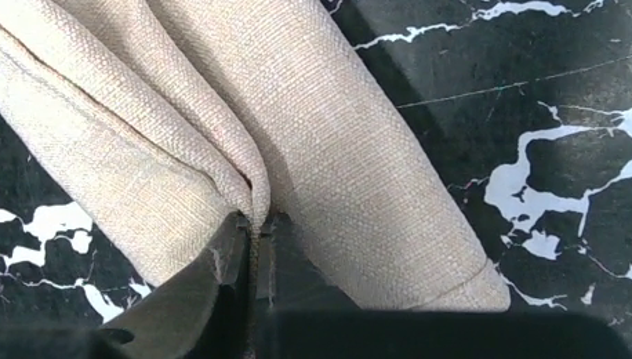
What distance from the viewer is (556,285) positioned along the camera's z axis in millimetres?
143

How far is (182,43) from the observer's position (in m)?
0.15

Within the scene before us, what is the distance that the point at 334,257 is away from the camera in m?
0.14

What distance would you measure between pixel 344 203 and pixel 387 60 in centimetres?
3.5

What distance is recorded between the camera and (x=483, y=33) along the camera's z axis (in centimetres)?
13.4

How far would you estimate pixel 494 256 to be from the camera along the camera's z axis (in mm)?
146

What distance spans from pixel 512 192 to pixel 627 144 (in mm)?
26

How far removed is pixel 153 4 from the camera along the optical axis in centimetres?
14.7

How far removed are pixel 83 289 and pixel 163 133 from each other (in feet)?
0.26

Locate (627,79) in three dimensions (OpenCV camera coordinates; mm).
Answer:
(65, -21, 128)

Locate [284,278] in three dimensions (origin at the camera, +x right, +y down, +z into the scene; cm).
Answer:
(-0.5, 1.6, 9.9)

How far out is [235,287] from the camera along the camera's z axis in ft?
0.34

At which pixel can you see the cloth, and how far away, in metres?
(156,53), 0.142 metres

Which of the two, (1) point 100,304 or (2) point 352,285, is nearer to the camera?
(2) point 352,285

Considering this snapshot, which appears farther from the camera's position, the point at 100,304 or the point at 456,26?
the point at 100,304

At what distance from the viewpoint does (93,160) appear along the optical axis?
0.500 feet

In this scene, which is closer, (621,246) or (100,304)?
(621,246)

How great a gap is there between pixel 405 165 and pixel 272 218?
0.03m
